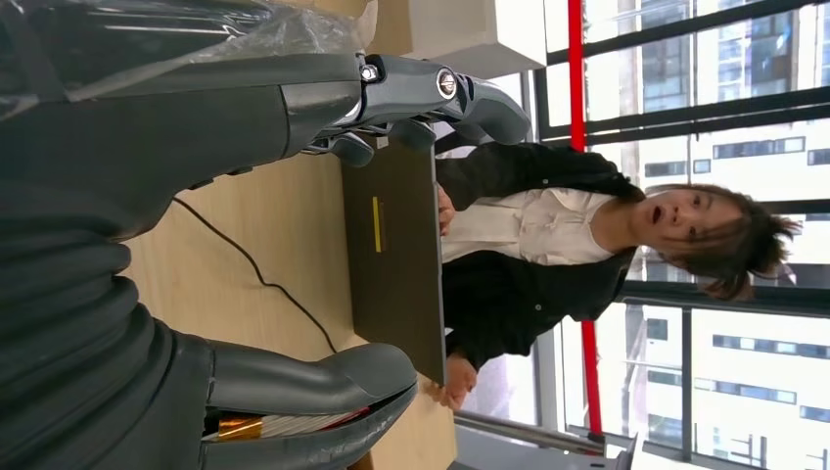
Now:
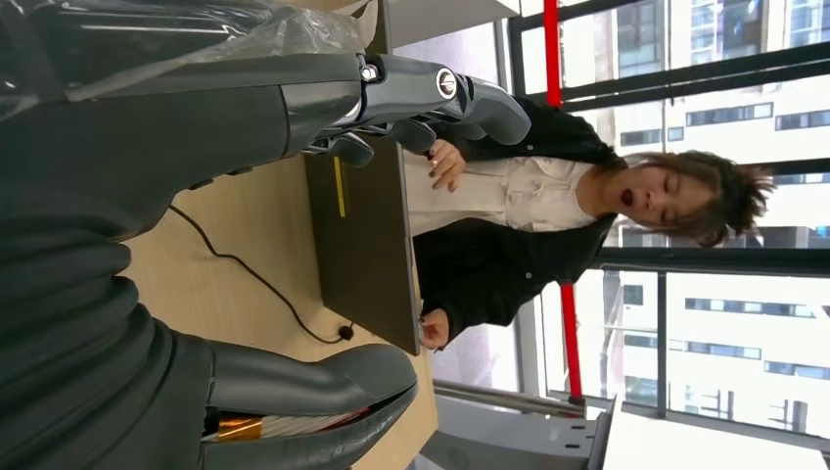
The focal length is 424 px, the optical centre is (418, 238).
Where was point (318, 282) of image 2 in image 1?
[351, 309]
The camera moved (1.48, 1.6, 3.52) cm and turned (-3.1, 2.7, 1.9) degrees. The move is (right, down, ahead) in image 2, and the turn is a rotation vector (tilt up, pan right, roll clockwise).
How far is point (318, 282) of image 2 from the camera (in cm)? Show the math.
Match in image 1: (351, 309)
Lens distortion: small
Without the rotation = (351, 309) rotated by (3.1, -2.7, -1.9) degrees = (333, 289)
Disparity in x = 333 - 318 = 15 px
Pixels from centre = 333 - 418 = -85 px
Depth = (focal length × move right - pixels from centre × move ahead) / disparity = (424 × 1.48 - (-85) × 3.52) / 15 = (627.52 - (-299.2)) / 15 = 926.72 / 15 = 61.8 cm
